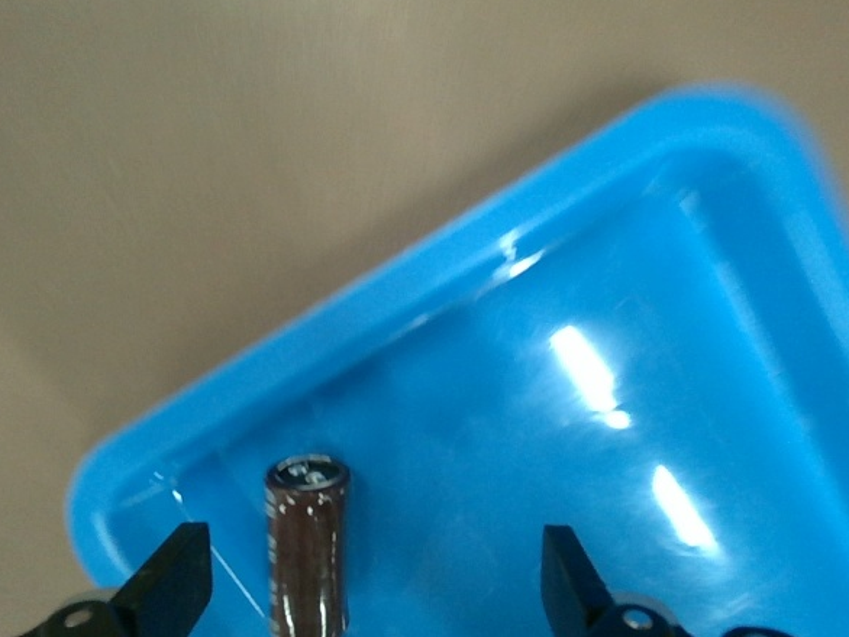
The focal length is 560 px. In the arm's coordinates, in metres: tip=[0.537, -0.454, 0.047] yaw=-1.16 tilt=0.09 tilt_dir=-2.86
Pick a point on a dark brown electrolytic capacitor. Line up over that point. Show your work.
Dark brown electrolytic capacitor: pixel (306, 553)
Spot straight below the gripper: (385, 487)
Gap right in the picture ≈ -0.025 m
Gap up in the picture ≈ -0.010 m
Picture right, in the arm's axes = (cos(yaw), sin(yaw)) = (cos(-1.16), sin(-1.16)) = (0.399, -0.917)
Picture up, in the arm's axes = (-sin(yaw), cos(yaw)) = (0.917, 0.399)
Move = gap right · picture right + gap up · picture up = -0.025 · (0.399, -0.917) + (-0.010) · (0.917, 0.399) = (-0.019, 0.019) m
Goal = tip + move = (0.537, -0.454) + (-0.019, 0.019) = (0.518, -0.435) m
Length of the move = √((-0.019)² + 0.019²) = 0.027 m
Already lined up (within 0.02 m)? 0.027 ≥ 0.02, so no
